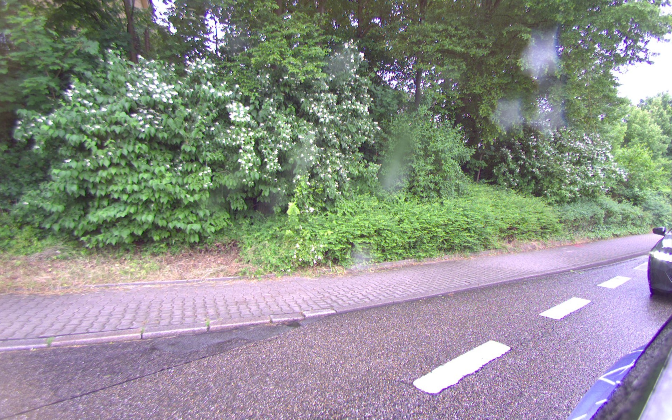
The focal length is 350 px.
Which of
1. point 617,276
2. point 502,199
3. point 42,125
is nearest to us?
point 42,125

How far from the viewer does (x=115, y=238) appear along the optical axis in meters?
6.10

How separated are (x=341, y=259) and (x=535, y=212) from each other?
7.15 meters

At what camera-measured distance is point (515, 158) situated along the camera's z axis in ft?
42.8

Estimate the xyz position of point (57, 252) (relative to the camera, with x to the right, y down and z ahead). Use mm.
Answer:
(-4833, 785, 6138)

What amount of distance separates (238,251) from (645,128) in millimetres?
38738

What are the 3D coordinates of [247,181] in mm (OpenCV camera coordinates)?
(-1582, -435, 6517)

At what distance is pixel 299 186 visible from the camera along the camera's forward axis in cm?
652

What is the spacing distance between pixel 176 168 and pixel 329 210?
3.22 meters

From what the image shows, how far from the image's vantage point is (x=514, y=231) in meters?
10.4

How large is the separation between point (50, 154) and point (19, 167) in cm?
123

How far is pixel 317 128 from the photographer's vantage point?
7.45m

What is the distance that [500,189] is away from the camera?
39.4 ft

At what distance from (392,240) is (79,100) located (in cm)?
631

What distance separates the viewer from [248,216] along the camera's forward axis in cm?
769

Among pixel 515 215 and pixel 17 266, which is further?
pixel 515 215

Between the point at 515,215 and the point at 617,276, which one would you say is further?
the point at 515,215

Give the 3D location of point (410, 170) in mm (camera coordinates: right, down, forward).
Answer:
(2095, -898, 9213)

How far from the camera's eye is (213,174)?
22.7ft

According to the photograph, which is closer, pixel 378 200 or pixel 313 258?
pixel 313 258

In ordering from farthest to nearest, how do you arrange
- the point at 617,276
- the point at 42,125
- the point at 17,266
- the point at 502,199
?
the point at 502,199 > the point at 617,276 > the point at 17,266 > the point at 42,125

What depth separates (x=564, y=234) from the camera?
11997 mm

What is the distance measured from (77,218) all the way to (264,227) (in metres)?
3.28
